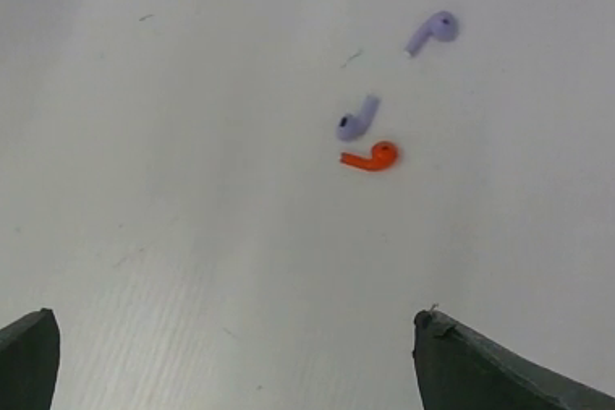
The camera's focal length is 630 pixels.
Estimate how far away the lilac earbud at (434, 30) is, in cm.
34.0
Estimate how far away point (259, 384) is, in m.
0.357
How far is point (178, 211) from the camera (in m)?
0.383
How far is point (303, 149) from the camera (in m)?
0.373
